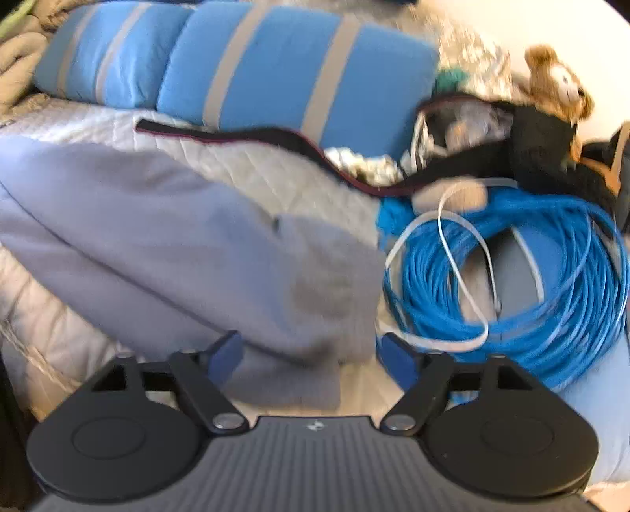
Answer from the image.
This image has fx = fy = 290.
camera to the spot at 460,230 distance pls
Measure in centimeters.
Roughly 37 centimeters from the viewpoint.
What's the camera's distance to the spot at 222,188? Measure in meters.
About 0.31 meters from the camera.
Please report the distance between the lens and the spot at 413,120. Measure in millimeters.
477 millimeters from the camera.
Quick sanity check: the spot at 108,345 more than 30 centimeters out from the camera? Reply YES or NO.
NO
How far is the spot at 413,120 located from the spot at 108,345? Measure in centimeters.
Looks like 57 centimeters.
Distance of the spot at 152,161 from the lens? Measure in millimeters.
324 millimeters, roughly.
